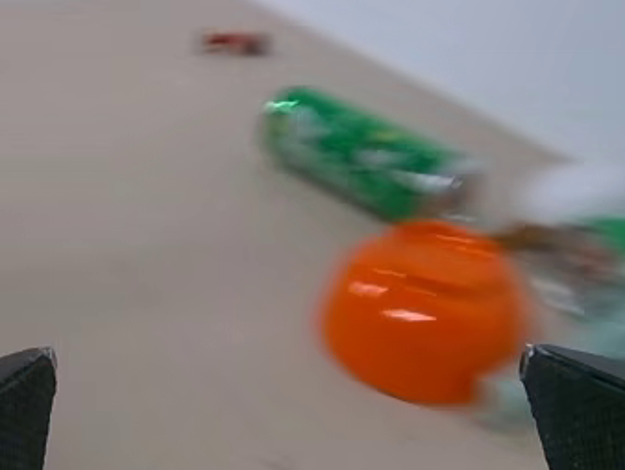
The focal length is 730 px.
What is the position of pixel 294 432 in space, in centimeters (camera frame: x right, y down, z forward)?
(-0.7, 8.7, 32.0)

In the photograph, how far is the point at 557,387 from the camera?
0.096 m

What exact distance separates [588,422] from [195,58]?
0.667 metres

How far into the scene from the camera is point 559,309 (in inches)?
15.68

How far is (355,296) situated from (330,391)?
5.0 cm

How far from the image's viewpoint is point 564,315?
39.4 centimetres

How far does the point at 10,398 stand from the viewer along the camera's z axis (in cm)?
7.9

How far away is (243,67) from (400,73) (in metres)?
0.154

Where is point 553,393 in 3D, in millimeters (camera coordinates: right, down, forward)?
(31, 21, 98)

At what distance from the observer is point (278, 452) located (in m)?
0.309

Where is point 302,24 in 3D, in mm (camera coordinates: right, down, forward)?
(-12, -232, 836)

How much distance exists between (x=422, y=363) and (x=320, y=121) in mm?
205

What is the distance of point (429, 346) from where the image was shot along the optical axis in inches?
13.75

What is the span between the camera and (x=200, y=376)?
1.112 ft

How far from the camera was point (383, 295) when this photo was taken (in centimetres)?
36.1

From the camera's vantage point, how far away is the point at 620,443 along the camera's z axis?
0.266 ft
